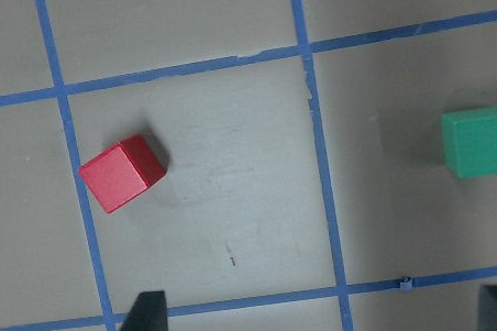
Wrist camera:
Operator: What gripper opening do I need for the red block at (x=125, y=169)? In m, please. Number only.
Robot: 0.062
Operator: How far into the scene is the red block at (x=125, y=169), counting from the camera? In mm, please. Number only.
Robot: 447
